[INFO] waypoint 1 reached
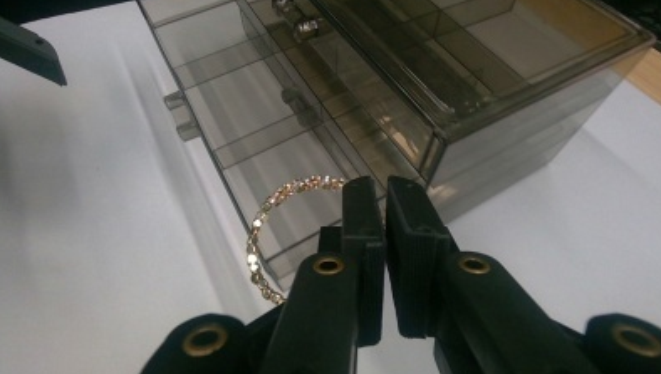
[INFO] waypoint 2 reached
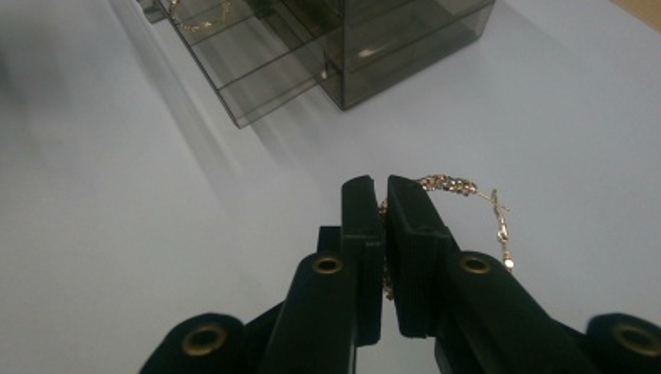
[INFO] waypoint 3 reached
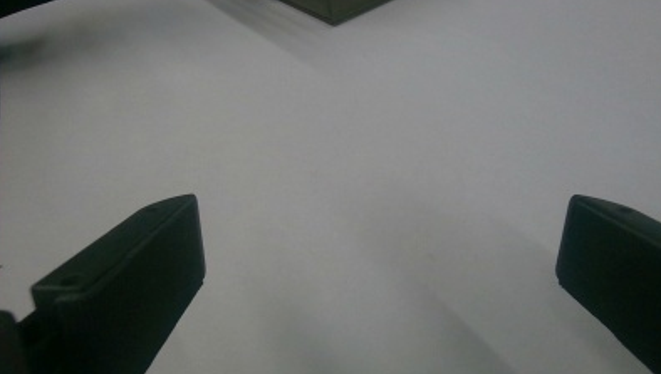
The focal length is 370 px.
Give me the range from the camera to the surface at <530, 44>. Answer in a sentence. The photo places the surface at <530, 44> at a depth of 231 millimeters.
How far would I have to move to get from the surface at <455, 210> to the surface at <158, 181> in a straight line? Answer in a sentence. Taking depth into account, the surface at <455, 210> and the surface at <158, 181> are 150 millimeters apart.
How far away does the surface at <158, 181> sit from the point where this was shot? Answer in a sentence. The surface at <158, 181> appears at a camera distance of 194 millimeters.
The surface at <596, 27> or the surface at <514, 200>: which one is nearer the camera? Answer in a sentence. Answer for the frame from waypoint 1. Between the surface at <514, 200> and the surface at <596, 27>, the nearer to the camera turns out to be the surface at <596, 27>.
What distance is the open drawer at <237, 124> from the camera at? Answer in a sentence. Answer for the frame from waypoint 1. The estimated depth of the open drawer at <237, 124> from the camera is 269 millimeters.
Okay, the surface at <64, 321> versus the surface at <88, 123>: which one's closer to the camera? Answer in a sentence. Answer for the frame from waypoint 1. For the surface at <64, 321> versus the surface at <88, 123>, closer to the camera is the surface at <64, 321>.
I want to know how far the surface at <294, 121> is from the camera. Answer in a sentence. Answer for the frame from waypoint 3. From where the picture was taken, the surface at <294, 121> is about 212 millimeters away.
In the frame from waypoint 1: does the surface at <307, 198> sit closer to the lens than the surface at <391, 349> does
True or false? False
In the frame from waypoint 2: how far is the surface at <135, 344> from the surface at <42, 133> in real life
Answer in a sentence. The surface at <135, 344> lies at a distance from the surface at <42, 133> of about 167 millimeters.
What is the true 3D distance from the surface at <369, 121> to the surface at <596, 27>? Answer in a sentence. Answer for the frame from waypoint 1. The surface at <596, 27> lies at a distance from the surface at <369, 121> of about 130 millimeters.
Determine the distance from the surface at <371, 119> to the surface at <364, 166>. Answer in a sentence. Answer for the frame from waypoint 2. The real-world distance between the surface at <371, 119> and the surface at <364, 166> is approximately 38 millimeters.
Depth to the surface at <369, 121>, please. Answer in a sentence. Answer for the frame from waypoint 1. The camera is separated from the surface at <369, 121> by 180 millimeters.
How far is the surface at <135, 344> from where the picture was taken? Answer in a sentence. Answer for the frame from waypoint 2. The camera depth at the surface at <135, 344> is 193 millimeters.
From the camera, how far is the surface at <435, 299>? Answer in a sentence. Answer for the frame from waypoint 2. In camera coordinates, the surface at <435, 299> has a depth of 76 millimeters.
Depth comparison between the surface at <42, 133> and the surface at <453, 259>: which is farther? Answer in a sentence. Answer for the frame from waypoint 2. Of the surface at <42, 133> and the surface at <453, 259>, the more remote from the camera is the surface at <42, 133>.
